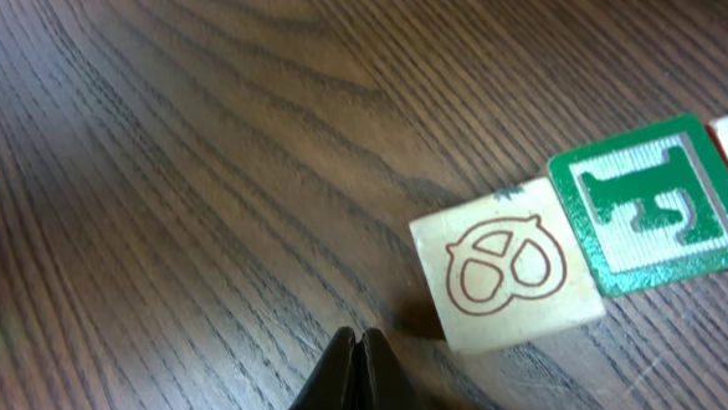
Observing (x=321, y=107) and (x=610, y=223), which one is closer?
(x=610, y=223)

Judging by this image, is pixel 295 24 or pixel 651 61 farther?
pixel 295 24

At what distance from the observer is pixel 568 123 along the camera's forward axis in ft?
0.371

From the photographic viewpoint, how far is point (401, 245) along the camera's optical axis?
11.5 centimetres

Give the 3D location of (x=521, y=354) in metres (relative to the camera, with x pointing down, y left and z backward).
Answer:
(0.038, -0.040, -0.104)

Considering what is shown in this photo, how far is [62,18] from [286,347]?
0.520 ft

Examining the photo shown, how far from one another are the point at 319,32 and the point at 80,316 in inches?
4.83

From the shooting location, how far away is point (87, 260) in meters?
0.134

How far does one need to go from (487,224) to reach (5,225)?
16.7cm

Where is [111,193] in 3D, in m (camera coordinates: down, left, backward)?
(-0.004, 0.088, -0.137)

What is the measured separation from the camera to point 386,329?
0.365 ft

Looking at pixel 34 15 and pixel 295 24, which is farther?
pixel 34 15

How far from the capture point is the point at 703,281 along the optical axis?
0.099 meters

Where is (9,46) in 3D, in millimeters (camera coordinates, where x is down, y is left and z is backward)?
(-65, 145, -160)

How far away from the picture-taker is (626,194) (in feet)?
0.255

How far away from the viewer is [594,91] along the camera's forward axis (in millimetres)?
113

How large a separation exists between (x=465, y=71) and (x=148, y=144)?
10.8 centimetres

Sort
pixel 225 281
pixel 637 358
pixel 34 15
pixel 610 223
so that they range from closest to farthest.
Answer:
pixel 610 223, pixel 637 358, pixel 225 281, pixel 34 15

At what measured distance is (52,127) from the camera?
14.8cm

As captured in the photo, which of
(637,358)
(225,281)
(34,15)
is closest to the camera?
(637,358)

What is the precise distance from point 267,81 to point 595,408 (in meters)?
0.132

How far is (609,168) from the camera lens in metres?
0.079
